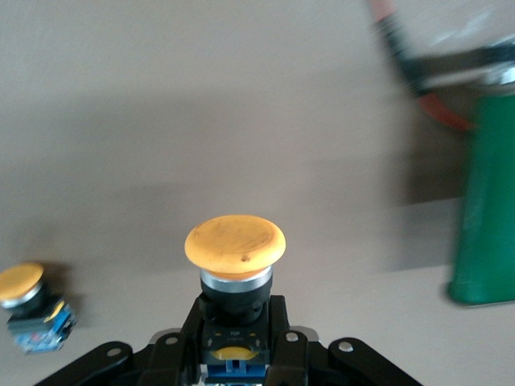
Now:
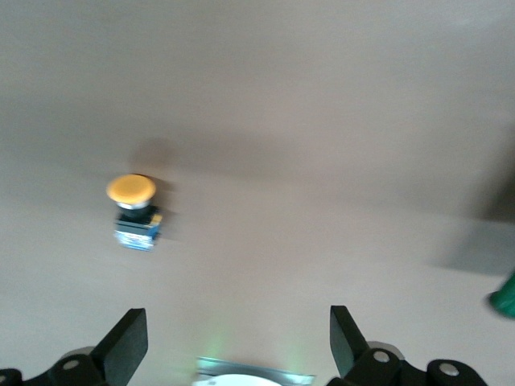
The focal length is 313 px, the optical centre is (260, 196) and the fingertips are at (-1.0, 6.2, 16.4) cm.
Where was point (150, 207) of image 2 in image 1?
[44, 296]
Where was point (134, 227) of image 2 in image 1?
[32, 324]
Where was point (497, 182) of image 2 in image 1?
[404, 158]
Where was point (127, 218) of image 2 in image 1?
[19, 316]
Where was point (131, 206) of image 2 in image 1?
[18, 300]
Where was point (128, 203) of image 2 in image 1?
[13, 298]
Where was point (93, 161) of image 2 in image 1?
out of view
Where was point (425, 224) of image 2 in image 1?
[353, 228]
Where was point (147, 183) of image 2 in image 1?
[34, 270]
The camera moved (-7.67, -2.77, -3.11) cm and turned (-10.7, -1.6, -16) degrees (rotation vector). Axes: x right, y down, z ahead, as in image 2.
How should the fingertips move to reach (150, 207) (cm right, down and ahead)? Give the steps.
Same point in image 1: (44, 296)
Lens distortion: small
With the camera's turn undone = (44, 296) rotated by (10.7, 1.6, 16) degrees = (51, 175)
Disparity in x = 51 - 150 = -99 px
Pixels from centre = 51 - 260 = -209 px
Depth = (focal length · move right - pixels from centre · move ahead) / disparity = (313 · (-7.67) - (-209) · (-3.11)) / (-99) = (-2400.71 - 649.99) / (-99) = -3050.7 / (-99) = 30.8 cm
Right of the camera = (x - centre x) · depth / focal length = (150 - 260) · 30.8 / 313 = -10.8 cm
Down from the camera = (y - centre y) · depth / focal length = (207 - 196) · 30.8 / 313 = 1.1 cm
Offset = (right, down, depth) - fingertips = (-10.8, 1.1, 30.8) - (-1.0, 6.2, 16.4) = (-9.8, -5.1, 14.4) cm
If I closed now, would that point be between the fingertips? no
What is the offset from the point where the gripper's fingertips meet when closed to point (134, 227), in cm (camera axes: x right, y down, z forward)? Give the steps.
Same point in image 1: (32, 324)
Lens distortion: small
With the camera's turn undone = (32, 324) rotated by (10.7, 1.6, 16) degrees = (36, 198)
Disparity in x = 36 - 134 = -98 px
Pixels from centre = 36 - 260 = -224 px
Depth = (focal length · move right - pixels from centre · move ahead) / disparity = (313 · (-7.67) - (-224) · (-3.11)) / (-98) = (-2400.71 - 696.64) / (-98) = -3097.35 / (-98) = 31.6 cm
Right of the camera = (x - centre x) · depth / focal length = (134 - 260) · 31.6 / 313 = -12.7 cm
Down from the camera = (y - centre y) · depth / focal length = (227 - 196) · 31.6 / 313 = 3.1 cm
Offset = (right, down, depth) - fingertips = (-12.7, 3.1, 31.6) - (-1.0, 6.2, 16.4) = (-11.7, -3.1, 15.2) cm
If I closed now, would that point be between the fingertips? no
